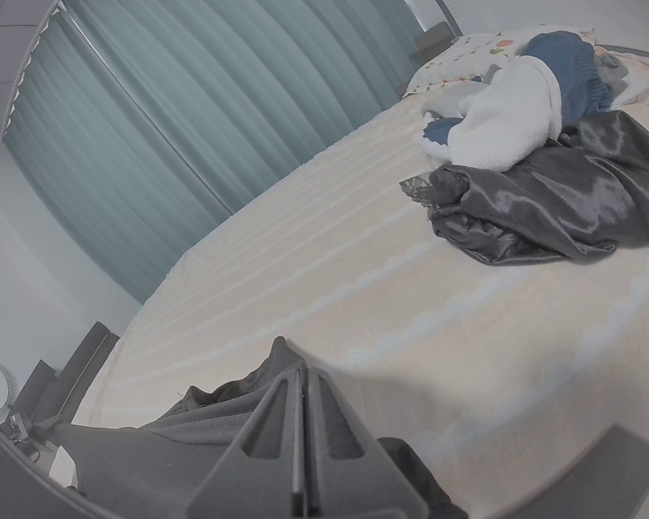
Compute the norm of the vector from the spot at pixel x=388, y=200 to the spot at pixel x=224, y=172.
1) 278 cm 2) 69 cm 3) 557 cm 4) 139 cm
Answer: 4
For this image, determine the depth of the spot at pixel x=483, y=170.
1) 7 cm 2) 11 cm 3) 15 cm
Answer: 3
Nearer to camera: the spot at pixel x=224, y=172, or the spot at pixel x=364, y=91?
1) the spot at pixel x=224, y=172 2) the spot at pixel x=364, y=91
Answer: 2
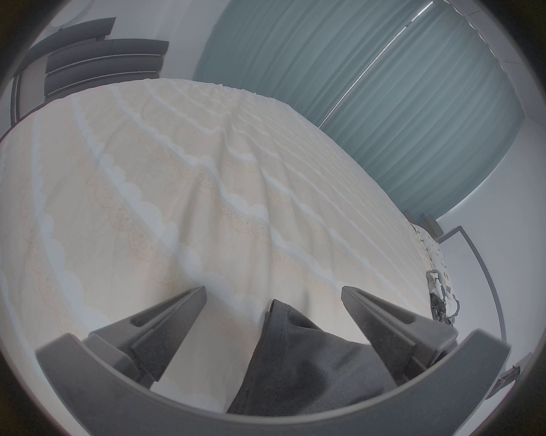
Compute the norm of the vector from the spot at pixel x=174, y=156 to the spot at pixel x=232, y=333.
1) 30 cm 2) 85 cm 3) 18 cm 4) 50 cm
Answer: 3
For this image, determine the depth of the spot at pixel x=174, y=156.
1) 24 cm 2) 5 cm 3) 14 cm 4) 8 cm
Answer: 3
Nearer to camera: the spot at pixel x=374, y=187, or the spot at pixel x=168, y=285?
1) the spot at pixel x=374, y=187 2) the spot at pixel x=168, y=285
Answer: 2
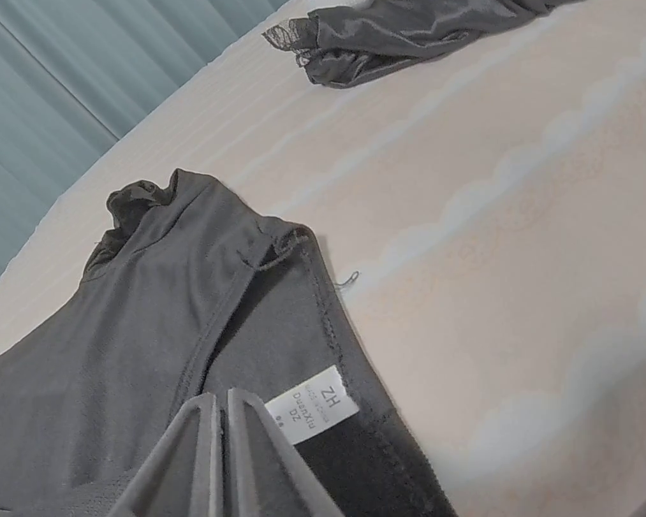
Compute the norm of the vector from the spot at pixel x=380, y=238 to the spot at pixel x=78, y=79.
1) 175 cm 2) 377 cm
Answer: 1
For this image, determine the depth of the spot at pixel x=137, y=92.
1) 129 cm 2) 184 cm 3) 264 cm 4) 377 cm
Answer: 1
Nearer to camera: the spot at pixel x=147, y=290, or the spot at pixel x=380, y=238?
1) the spot at pixel x=147, y=290 2) the spot at pixel x=380, y=238
Answer: 2
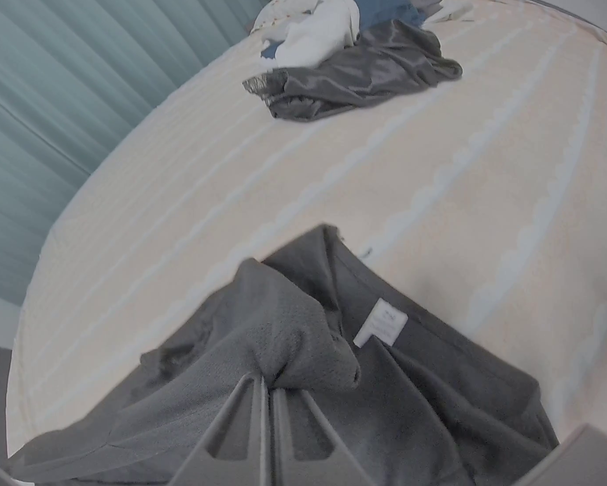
Compute the norm of the vector from the spot at pixel x=272, y=57 to the spot at pixel x=321, y=183.
1) 25 cm 2) 36 cm
Answer: 1
For this image, determine the depth of the spot at pixel x=387, y=275.
1) 38 cm 2) 15 cm 3) 24 cm
Answer: 2
Nearer to camera: the spot at pixel x=321, y=183, or the spot at pixel x=272, y=57?
1) the spot at pixel x=272, y=57 2) the spot at pixel x=321, y=183
Answer: 2
